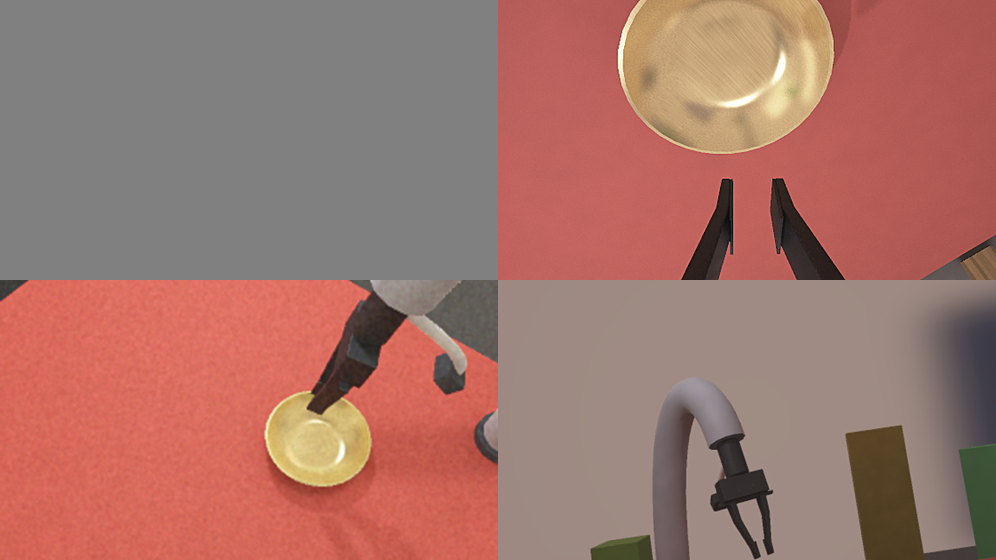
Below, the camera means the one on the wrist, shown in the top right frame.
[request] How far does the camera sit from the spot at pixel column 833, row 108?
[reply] The depth of the spot at pixel column 833, row 108 is 30.1 cm.
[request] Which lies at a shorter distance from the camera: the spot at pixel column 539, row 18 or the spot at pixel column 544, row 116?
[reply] Of the spot at pixel column 539, row 18 and the spot at pixel column 544, row 116, nearest the camera position is the spot at pixel column 539, row 18.
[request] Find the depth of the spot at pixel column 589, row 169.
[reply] Looking through the camera, the spot at pixel column 589, row 169 is about 31.0 cm away.
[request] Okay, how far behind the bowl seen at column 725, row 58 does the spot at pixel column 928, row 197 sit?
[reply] From the camera, the spot at pixel column 928, row 197 is more distant than the bowl seen at column 725, row 58 by 20.8 cm.
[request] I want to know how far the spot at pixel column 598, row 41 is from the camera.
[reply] From where the picture was taken, the spot at pixel column 598, row 41 is about 22.0 cm away.
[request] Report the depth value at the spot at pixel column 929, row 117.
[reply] The camera sees the spot at pixel column 929, row 117 at a depth of 33.1 cm.
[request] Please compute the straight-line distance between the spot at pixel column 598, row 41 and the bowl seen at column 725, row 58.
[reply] Between the spot at pixel column 598, row 41 and the bowl seen at column 725, row 58, the distance is 10.3 cm.
